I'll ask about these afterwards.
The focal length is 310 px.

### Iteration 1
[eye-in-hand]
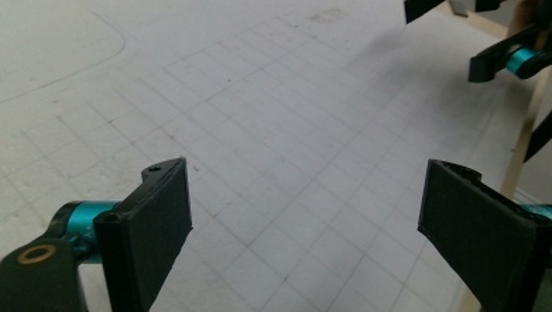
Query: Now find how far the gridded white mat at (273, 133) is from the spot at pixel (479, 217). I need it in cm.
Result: 14.8 centimetres

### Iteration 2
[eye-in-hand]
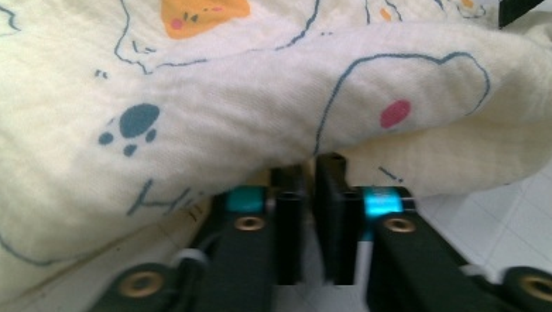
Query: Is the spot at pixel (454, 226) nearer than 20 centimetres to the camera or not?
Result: Yes
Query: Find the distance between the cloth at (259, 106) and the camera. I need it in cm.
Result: 7.6 centimetres
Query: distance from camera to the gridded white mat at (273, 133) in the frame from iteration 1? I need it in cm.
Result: 20.9 centimetres
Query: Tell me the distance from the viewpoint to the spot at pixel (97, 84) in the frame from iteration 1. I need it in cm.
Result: 21.2 centimetres
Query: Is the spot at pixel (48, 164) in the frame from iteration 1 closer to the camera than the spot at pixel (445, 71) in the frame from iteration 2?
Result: No
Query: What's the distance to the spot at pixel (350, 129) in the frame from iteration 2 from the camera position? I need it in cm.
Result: 8.2 centimetres
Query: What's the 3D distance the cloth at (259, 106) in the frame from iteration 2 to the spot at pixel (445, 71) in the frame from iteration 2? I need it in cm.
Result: 5.1 centimetres
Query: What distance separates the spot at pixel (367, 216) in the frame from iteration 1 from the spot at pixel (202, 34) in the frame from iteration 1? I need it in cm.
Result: 20.8 centimetres
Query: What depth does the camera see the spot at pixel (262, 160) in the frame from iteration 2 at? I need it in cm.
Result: 8.1 centimetres
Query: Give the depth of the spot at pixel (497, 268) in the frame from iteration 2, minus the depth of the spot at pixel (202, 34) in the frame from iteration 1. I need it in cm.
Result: -16.3 centimetres
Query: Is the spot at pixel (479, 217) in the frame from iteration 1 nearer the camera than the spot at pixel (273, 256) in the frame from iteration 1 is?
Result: Yes
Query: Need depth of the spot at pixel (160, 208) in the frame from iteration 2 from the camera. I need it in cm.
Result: 7.6 centimetres
